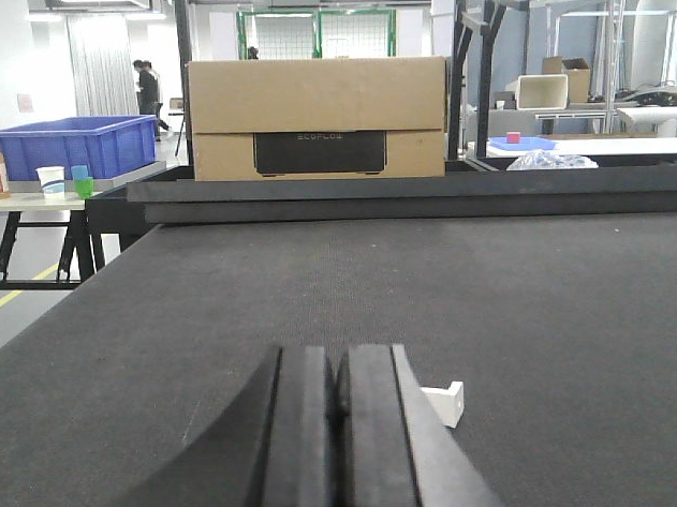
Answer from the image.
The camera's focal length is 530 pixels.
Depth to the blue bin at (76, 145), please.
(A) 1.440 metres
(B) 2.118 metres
A
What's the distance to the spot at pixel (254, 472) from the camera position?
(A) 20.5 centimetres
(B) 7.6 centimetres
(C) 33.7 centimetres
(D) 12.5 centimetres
B
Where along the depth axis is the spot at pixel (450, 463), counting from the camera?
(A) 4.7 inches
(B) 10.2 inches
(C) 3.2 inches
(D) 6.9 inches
C
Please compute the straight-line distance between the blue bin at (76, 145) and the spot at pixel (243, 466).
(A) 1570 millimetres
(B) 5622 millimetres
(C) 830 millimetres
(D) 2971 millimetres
A
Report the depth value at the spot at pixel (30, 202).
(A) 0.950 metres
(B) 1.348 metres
B
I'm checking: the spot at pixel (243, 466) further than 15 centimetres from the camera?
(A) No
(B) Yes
A
